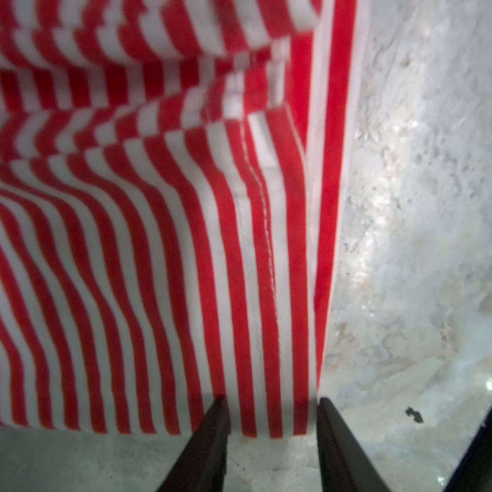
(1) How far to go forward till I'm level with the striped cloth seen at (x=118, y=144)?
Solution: 1.2 cm ahead.
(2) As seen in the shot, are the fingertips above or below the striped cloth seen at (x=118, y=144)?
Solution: In the shot, the fingertips are below the striped cloth seen at (x=118, y=144).
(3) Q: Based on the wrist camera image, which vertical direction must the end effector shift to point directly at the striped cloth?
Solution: The gripper should go up.
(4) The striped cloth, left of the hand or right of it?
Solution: Left, judging by the image.
